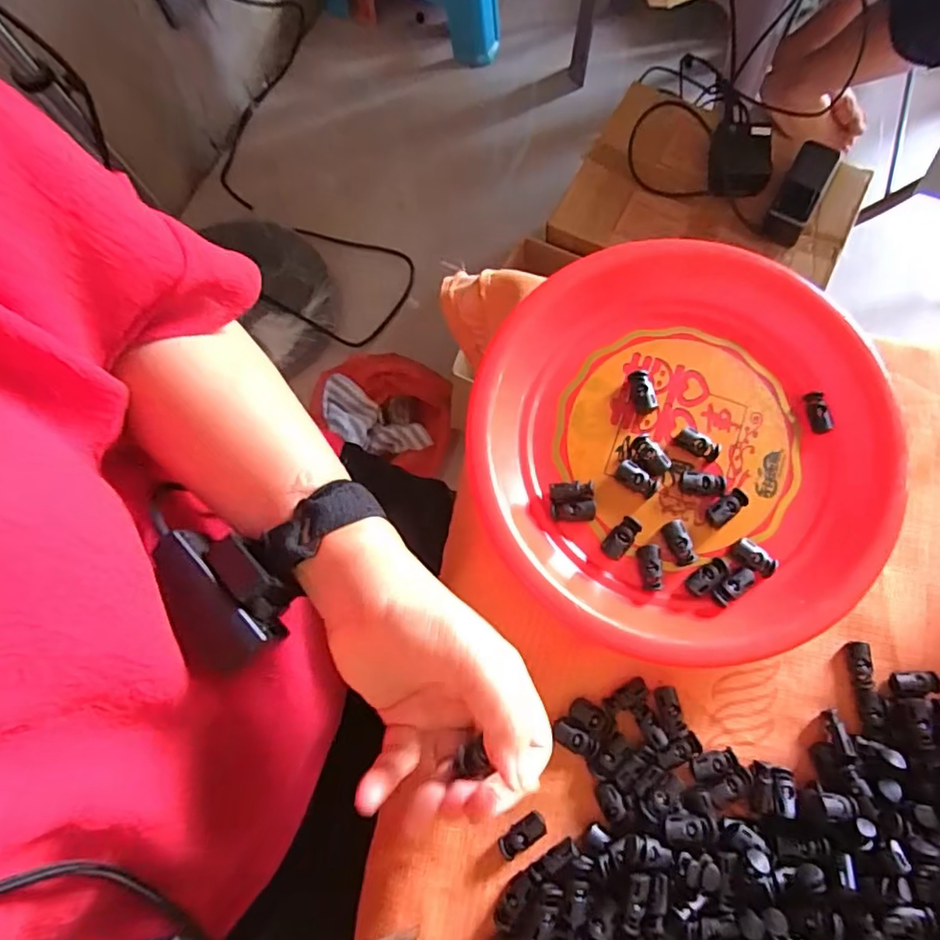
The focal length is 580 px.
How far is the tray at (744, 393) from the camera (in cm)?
35.9
